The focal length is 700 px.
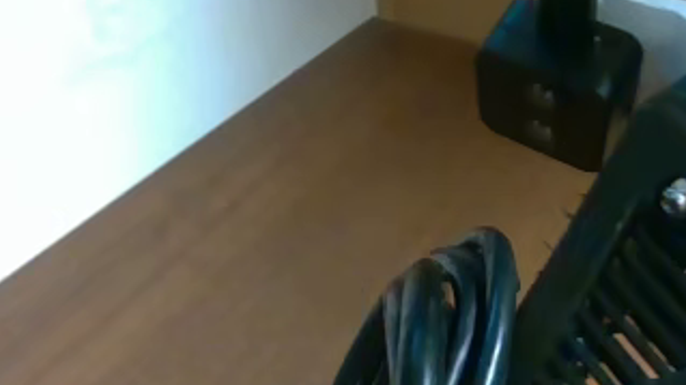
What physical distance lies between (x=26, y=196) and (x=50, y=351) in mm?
135

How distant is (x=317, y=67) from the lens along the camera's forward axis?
0.859m

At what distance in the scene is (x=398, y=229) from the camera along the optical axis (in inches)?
24.61

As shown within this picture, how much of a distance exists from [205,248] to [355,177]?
0.517ft

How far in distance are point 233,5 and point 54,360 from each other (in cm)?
38.0

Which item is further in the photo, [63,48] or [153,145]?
[153,145]

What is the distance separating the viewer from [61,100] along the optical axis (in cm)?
60.4

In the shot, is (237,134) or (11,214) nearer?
(11,214)

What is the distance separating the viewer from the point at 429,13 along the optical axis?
0.915 meters

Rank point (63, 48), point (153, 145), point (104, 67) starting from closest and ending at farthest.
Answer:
1. point (63, 48)
2. point (104, 67)
3. point (153, 145)

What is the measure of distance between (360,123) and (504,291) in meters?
0.655

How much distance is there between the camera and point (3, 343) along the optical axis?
560 mm

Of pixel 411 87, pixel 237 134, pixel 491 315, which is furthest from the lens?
pixel 411 87

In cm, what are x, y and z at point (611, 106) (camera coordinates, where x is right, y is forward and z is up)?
(6.7, 16.7, 2.1)

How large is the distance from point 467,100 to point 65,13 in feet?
1.358

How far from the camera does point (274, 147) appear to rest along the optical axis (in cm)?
73.5

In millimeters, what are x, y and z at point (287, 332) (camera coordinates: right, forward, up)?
(-41, 544, -106)

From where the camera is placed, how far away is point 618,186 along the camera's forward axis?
13.3cm

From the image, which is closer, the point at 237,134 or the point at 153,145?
the point at 153,145

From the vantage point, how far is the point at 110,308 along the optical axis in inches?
22.77

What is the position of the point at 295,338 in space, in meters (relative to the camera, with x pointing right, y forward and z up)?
(-0.034, 0.540, -0.111)

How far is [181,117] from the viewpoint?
2.369ft

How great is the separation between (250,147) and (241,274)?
182 mm
